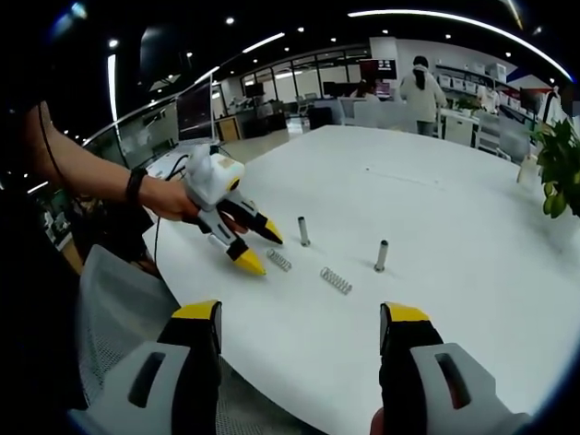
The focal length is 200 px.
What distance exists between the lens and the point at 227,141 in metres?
5.04

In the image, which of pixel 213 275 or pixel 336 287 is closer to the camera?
pixel 336 287

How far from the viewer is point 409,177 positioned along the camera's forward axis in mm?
475

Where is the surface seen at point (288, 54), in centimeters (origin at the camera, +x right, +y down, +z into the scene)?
(-11.2, -501.8, 446.9)

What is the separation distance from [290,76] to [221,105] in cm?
231.3

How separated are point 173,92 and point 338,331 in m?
6.90

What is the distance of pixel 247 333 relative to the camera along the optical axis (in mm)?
229

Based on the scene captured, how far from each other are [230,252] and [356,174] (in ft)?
1.38

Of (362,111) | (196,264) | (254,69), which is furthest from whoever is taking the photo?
(254,69)

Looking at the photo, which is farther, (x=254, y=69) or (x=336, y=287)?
(x=254, y=69)

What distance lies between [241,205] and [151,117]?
260.68 inches

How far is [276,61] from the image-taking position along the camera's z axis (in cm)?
466.1

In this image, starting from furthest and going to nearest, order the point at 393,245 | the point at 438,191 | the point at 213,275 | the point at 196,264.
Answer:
the point at 438,191 > the point at 196,264 > the point at 213,275 > the point at 393,245

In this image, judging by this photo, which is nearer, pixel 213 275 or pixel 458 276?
pixel 458 276

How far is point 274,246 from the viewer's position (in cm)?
36.1

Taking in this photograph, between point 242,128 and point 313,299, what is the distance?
5393mm

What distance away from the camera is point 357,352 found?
0.598ft

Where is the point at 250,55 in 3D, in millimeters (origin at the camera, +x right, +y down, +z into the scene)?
(-1287, -5044, 4441)

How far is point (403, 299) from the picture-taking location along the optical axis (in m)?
0.22

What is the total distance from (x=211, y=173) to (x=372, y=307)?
0.28 metres

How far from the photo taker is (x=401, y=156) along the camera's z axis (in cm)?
60.4

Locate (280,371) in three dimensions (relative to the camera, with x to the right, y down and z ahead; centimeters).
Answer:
(-1.3, 18.4, 18.0)

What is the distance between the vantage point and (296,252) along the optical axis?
338 mm
